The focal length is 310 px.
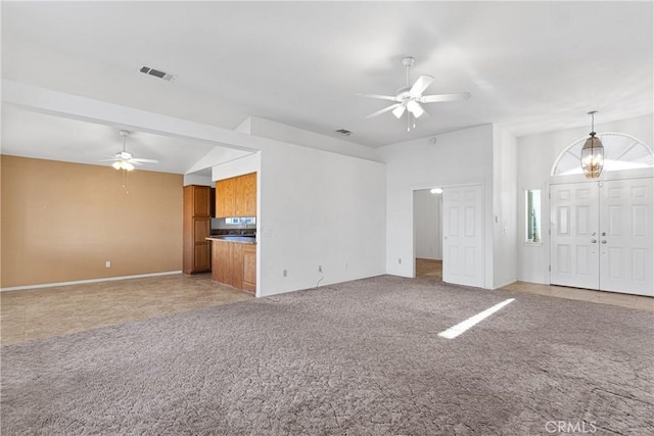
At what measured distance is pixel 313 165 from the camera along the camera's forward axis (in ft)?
20.4

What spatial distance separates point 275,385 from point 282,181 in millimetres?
3869

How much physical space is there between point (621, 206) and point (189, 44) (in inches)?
296

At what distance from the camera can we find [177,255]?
804 cm

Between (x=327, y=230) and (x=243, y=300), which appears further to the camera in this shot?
(x=327, y=230)

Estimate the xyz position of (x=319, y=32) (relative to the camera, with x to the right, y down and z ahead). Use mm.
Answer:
(-78, -1891, 3125)

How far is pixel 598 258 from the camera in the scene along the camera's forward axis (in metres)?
5.89

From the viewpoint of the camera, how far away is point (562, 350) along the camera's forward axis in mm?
3104

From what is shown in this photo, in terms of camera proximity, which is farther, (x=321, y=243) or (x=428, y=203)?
(x=428, y=203)

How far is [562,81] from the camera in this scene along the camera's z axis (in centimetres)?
420

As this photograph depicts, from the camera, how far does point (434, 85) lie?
169 inches

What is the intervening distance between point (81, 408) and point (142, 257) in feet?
19.7

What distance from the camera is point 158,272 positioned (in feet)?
25.4

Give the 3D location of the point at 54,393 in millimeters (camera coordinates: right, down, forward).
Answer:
(-2067, 1334, 2332)

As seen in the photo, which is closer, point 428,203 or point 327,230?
point 327,230

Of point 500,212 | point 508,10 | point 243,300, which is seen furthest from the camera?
point 500,212

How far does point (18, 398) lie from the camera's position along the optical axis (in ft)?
7.42

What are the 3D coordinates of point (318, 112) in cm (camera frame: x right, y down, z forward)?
(-16, -189, 551)

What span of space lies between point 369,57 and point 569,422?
3.74 meters

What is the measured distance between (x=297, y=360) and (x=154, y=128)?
3.63 meters

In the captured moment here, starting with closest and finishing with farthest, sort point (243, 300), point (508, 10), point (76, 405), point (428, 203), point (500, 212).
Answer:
point (76, 405) < point (508, 10) < point (243, 300) < point (500, 212) < point (428, 203)

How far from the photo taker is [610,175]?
5.77 m

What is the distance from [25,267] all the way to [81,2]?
5.72 metres
